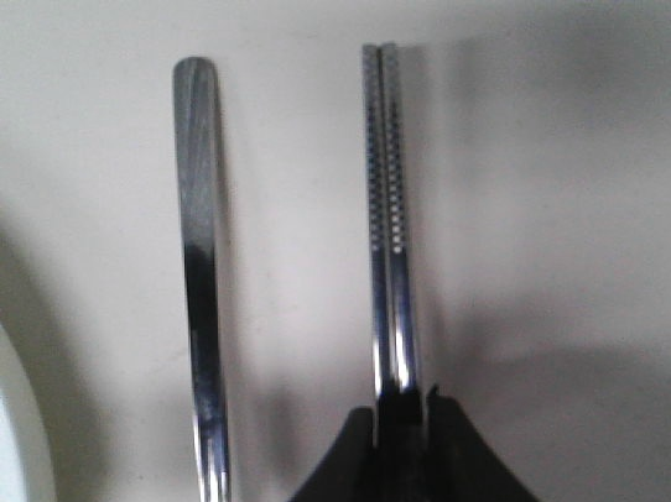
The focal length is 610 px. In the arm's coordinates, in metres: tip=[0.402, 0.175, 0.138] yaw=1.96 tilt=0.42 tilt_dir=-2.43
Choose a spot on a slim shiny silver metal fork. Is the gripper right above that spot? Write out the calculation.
Slim shiny silver metal fork: at (196, 114)
Spot straight below the gripper: (411, 443)
Gap right in the picture ≈ -0.048 m
Gap up in the picture ≈ 0.070 m
Picture right, in the arm's axes = (cos(yaw), sin(yaw)) = (cos(1.96), sin(1.96)) = (-0.379, 0.925)
Picture up, in the arm's axes = (-sin(yaw), cos(yaw)) = (-0.925, -0.379)
Move = gap right × picture right + gap up × picture up = -0.048 × (-0.379, 0.925) + 0.070 × (-0.925, -0.379) = (-0.047, -0.071) m
Target = tip + move = (0.402, 0.175) + (-0.047, -0.071) = (0.355, 0.104) m
Length of the move = √((-0.047)² + (-0.071)²) = 0.085 m
Lined up (within 0.02 m)? 0.085 ≥ 0.02, so no
